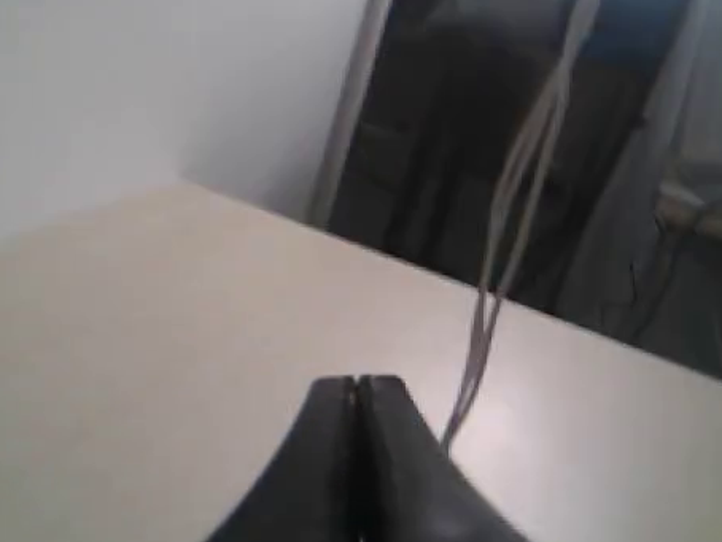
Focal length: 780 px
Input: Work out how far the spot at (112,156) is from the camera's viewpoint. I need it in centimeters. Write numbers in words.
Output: eighty-seven centimetres
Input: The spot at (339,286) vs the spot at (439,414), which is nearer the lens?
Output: the spot at (439,414)
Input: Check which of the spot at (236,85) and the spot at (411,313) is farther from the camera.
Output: the spot at (236,85)
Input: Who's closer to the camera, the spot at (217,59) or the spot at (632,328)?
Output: the spot at (217,59)
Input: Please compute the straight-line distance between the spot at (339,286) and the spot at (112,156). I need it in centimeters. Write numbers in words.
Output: thirty centimetres
